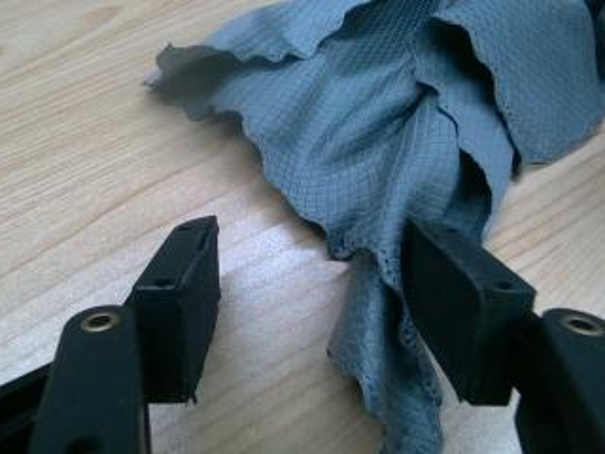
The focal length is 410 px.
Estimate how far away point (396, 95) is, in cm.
11.5
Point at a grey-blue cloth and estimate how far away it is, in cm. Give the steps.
Location: (401, 99)
Endpoints: (162, 52), (492, 216)
Size in the image = sqrt((492 - 162)**2 + (216 - 52)**2) = 369 px
Real size ~ 10.4 cm
Depth = focal length * real size / size in the image = 410 * 10.4 / 369 = 11.6 cm
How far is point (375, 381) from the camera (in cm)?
7.9
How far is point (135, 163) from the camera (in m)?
0.13
